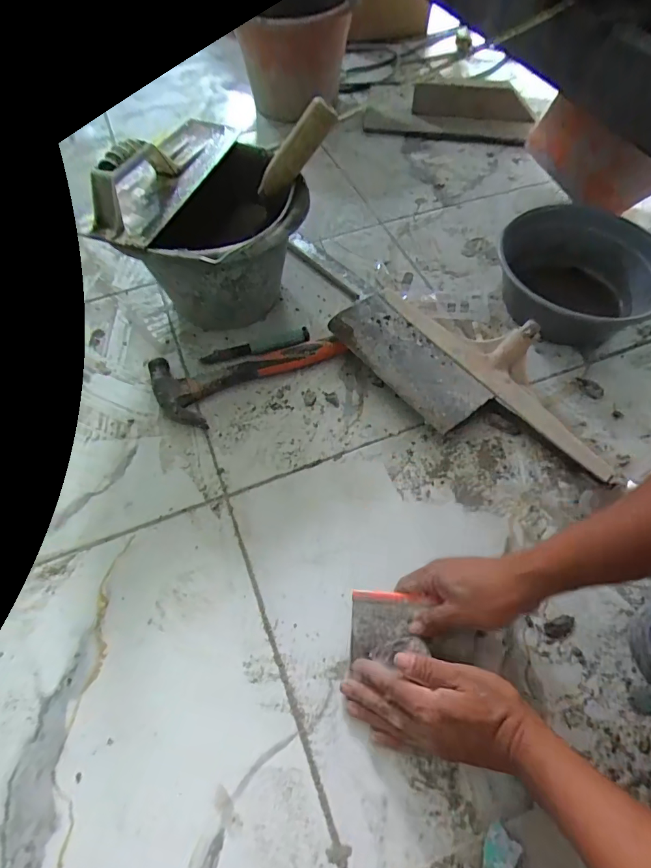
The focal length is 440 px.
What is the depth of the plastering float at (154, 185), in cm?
57.6
